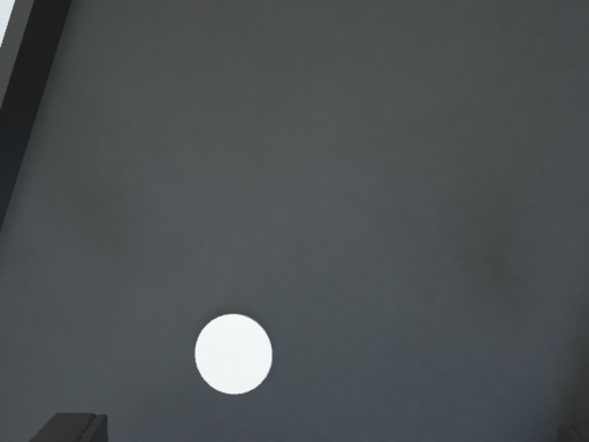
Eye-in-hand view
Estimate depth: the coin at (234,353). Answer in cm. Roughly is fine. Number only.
15
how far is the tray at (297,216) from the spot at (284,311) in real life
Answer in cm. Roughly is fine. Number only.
3
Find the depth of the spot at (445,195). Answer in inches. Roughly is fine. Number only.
6
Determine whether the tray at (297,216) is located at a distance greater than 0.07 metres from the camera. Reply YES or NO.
YES
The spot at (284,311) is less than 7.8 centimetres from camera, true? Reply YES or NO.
NO
